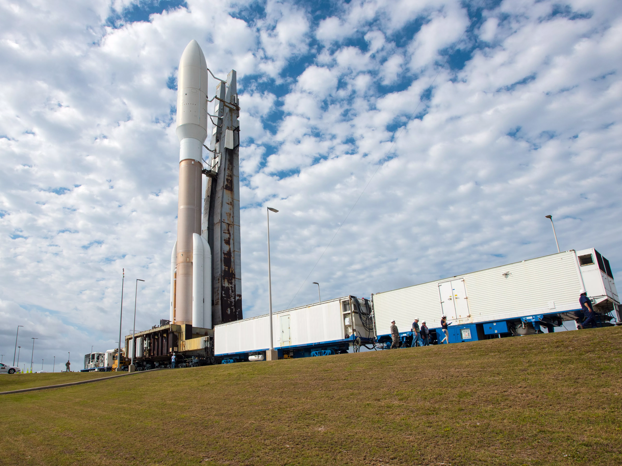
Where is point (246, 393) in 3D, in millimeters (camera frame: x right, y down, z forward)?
(-2317, 5679, 13848)

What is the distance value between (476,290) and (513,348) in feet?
23.0

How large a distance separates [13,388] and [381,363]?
23784 mm

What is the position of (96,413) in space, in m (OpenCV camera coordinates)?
(-7.45, 6.28, 13.29)

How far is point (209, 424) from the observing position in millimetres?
10356

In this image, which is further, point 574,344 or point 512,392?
point 574,344

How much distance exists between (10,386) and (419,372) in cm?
2766

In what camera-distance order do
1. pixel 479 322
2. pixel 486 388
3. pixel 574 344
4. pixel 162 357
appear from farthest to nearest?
pixel 162 357
pixel 479 322
pixel 574 344
pixel 486 388

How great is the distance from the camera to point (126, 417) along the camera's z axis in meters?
12.2

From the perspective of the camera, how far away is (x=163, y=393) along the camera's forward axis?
16.7 metres

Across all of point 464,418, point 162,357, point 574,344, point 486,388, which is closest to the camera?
point 464,418

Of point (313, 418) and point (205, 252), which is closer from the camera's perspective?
point (313, 418)

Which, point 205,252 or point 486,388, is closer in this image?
point 486,388

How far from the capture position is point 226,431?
31.1 ft

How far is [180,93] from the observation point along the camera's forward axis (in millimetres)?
42349

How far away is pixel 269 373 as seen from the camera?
57.8 ft

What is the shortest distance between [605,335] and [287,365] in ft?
40.6

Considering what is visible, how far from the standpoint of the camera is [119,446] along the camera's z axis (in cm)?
887

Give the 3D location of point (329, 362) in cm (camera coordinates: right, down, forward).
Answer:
(75, 579, 1777)

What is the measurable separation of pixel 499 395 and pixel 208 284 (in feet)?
108

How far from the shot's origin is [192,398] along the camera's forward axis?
14439 mm

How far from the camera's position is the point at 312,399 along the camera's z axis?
1176 cm

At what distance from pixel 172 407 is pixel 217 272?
28691mm
